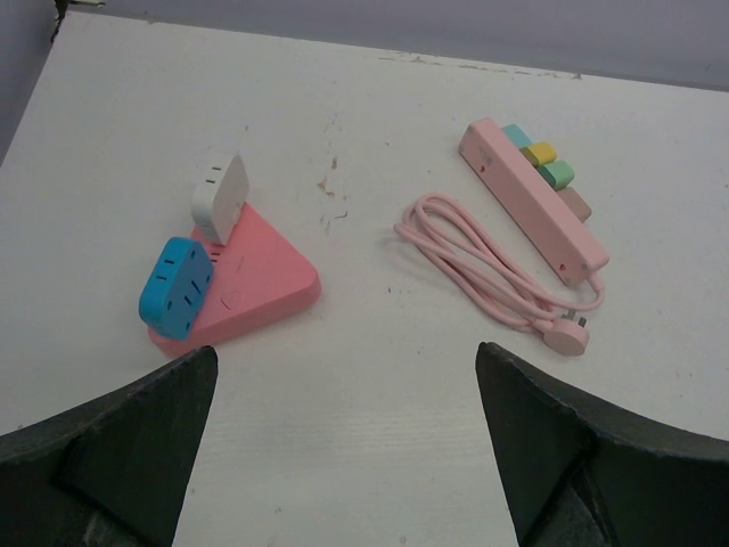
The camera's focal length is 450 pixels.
Where would you grab the white plug at (221, 193), its left or right side, to pull it out toward the nearest side edge of the image? Answer: left
Is the claim 'the white plug at (221, 193) is not on the left side of the photo' correct? Answer: no
If the gripper needs to retreat from the pink triangular socket, does it go right or left from the camera's viewpoint? Answer: right
To nudge the pink triangular socket with the gripper, which way should the gripper head, left or right, from the camera's view? Answer: left
